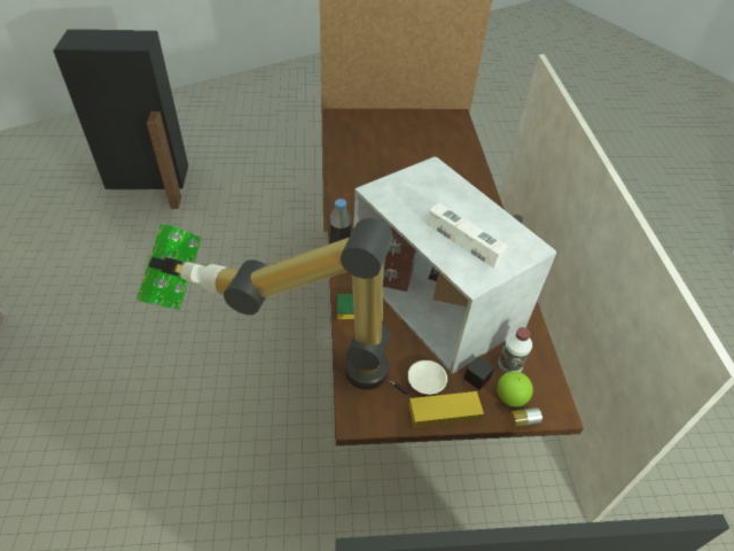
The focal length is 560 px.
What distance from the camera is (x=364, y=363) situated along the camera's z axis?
3.946ft

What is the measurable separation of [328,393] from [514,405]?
883 mm

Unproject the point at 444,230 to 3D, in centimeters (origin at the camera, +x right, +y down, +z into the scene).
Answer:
(17.0, -9.9, 122.4)

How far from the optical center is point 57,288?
2240mm

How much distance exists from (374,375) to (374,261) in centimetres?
37.9

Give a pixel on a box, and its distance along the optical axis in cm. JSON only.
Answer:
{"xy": [162, 282], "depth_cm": 121.2}

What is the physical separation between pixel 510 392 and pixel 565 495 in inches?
30.27

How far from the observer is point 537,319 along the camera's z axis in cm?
143.1

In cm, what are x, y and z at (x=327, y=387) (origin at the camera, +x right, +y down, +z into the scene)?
(-14.0, 39.8, 198.5)

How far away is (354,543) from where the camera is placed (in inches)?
30.10

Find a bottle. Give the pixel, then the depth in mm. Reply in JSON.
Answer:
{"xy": [340, 222], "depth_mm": 1481}

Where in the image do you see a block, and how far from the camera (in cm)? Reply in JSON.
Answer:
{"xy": [445, 410], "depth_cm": 120.8}

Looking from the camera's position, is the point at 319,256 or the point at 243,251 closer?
the point at 319,256

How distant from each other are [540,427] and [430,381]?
10.21 inches

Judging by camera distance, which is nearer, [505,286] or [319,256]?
[319,256]

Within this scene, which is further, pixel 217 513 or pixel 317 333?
pixel 317 333

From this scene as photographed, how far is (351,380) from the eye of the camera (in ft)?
4.137

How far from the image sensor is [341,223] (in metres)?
1.482

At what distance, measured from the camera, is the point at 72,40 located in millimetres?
2221

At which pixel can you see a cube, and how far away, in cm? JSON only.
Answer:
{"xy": [478, 373], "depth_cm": 125.7}

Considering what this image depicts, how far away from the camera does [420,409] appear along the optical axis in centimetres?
120.8
